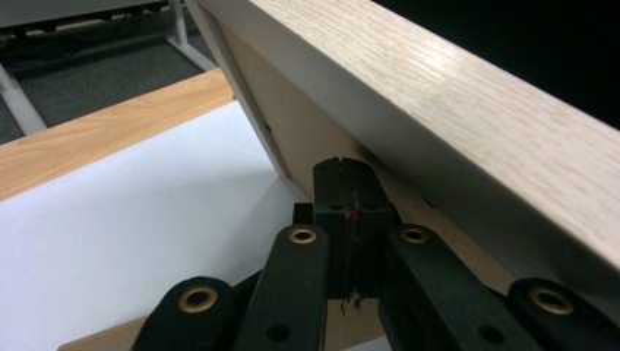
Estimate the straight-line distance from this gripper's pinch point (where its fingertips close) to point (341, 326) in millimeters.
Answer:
129

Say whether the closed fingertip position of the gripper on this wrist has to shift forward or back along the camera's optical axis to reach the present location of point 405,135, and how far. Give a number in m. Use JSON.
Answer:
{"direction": "back", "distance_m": 0.044}

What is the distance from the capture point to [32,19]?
1.291 meters

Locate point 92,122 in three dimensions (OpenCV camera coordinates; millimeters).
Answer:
(-240, -59, 348)

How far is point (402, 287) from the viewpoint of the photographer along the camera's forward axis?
2.60 inches

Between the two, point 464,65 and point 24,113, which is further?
point 24,113

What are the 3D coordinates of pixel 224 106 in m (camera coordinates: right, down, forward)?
(-0.097, -0.079, 0.359)

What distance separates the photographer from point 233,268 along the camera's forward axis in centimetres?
22.9

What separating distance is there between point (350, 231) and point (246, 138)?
0.261 meters

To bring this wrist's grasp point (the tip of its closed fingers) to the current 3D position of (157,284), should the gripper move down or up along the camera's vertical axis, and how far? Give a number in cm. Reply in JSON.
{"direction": "down", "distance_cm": 6.7}

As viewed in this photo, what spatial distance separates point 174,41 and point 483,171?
77.22 inches

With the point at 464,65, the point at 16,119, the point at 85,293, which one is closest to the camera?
the point at 464,65

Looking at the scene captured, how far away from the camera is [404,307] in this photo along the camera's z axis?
7.0cm

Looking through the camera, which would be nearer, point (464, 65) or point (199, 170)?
point (464, 65)

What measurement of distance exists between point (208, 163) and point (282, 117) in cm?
14.1

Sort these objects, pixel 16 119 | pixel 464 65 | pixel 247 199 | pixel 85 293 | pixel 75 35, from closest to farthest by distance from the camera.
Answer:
pixel 464 65 < pixel 85 293 < pixel 247 199 < pixel 16 119 < pixel 75 35

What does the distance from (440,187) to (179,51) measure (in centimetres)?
187.1

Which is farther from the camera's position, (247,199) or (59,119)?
(59,119)

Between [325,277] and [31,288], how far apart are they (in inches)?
9.43

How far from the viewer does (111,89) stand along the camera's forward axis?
4.552ft

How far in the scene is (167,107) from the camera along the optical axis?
37.9 centimetres

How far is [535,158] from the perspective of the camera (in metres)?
0.061

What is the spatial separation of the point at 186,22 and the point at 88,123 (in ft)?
5.588

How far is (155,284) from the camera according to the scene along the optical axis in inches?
8.46

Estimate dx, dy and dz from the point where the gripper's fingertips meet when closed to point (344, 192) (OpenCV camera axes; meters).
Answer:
(0.000, -0.003, -0.022)

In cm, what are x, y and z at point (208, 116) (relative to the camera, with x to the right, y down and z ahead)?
(-11.1, -6.5, 34.4)

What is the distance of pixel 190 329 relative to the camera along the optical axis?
0.168 feet
